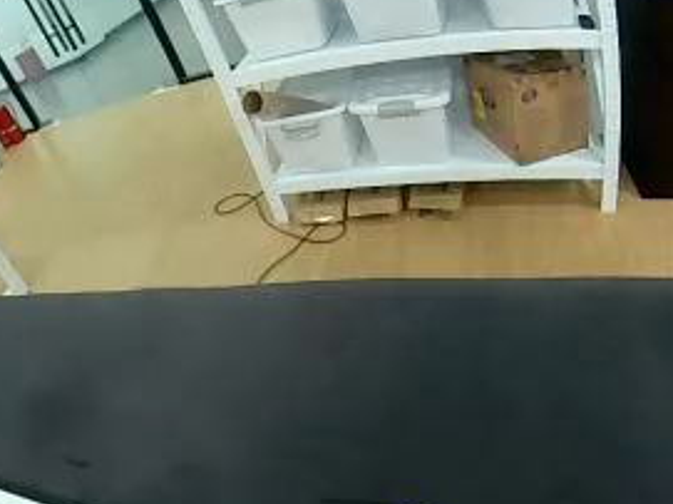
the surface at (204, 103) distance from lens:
2.79 metres
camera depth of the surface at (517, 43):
1.19 metres
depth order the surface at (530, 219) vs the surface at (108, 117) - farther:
the surface at (108, 117)
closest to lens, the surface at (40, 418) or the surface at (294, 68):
the surface at (40, 418)
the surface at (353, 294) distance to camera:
0.40 metres
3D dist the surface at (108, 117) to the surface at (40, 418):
3.17 metres
